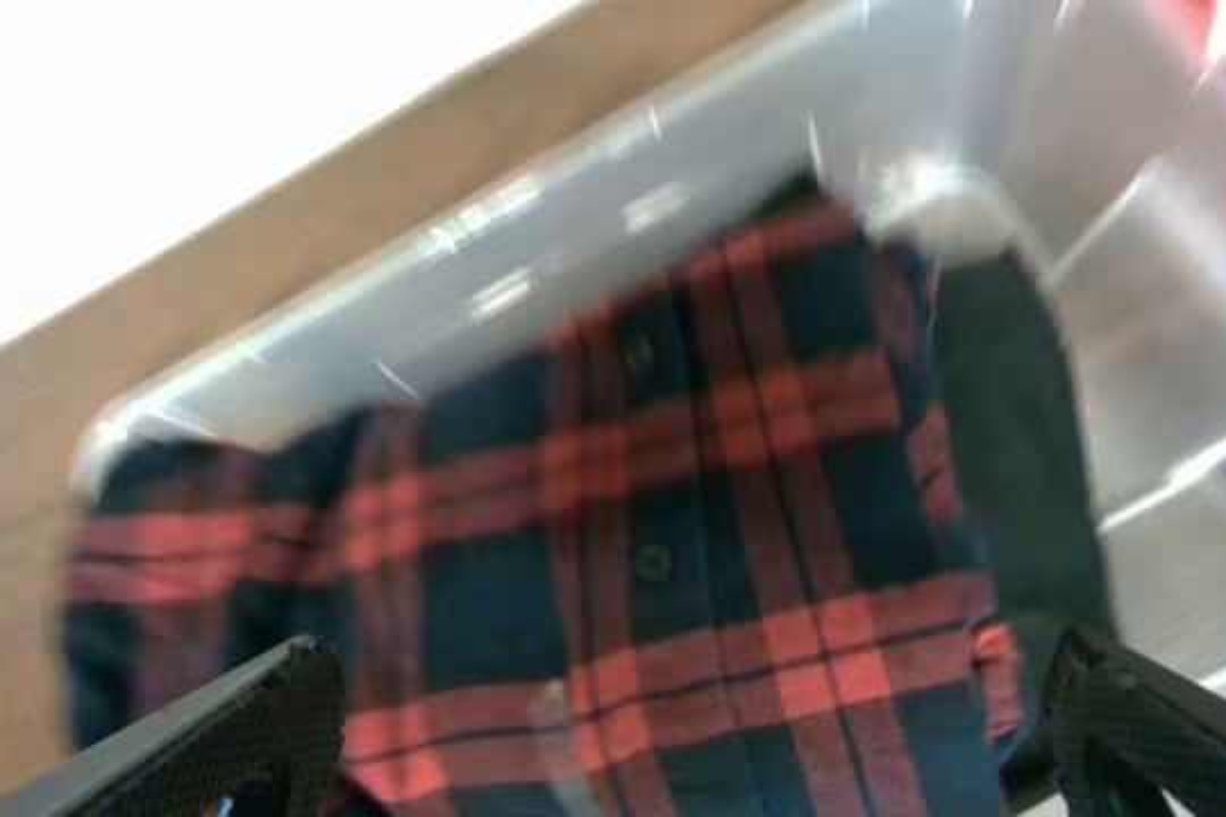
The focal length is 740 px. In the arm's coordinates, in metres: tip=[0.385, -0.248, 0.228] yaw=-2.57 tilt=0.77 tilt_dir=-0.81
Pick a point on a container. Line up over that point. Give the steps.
Container: at (1027, 123)
Spot straight below the gripper: (748, 653)
Offset right in the image ≈ 0.110 m
Offset up in the image ≈ 0.199 m
Image right, in the arm's axes = (cos(yaw), sin(yaw)) = (cos(-2.57), sin(-2.57)) = (-0.841, -0.541)
Image up, in the arm's axes = (-sin(yaw), cos(yaw)) = (0.541, -0.841)
Move = offset right × image right + offset up × image up = 0.110 × (-0.841, -0.541) + 0.199 × (0.541, -0.841) = (0.015, -0.227) m
Target = tip + move = (0.385, -0.248) + (0.015, -0.227) = (0.400, -0.475) m
Length of the move = √(0.015² + (-0.227)²) = 0.227 m
Lined up before moving (within 0.02 m)? 0.227 ≥ 0.02, so no
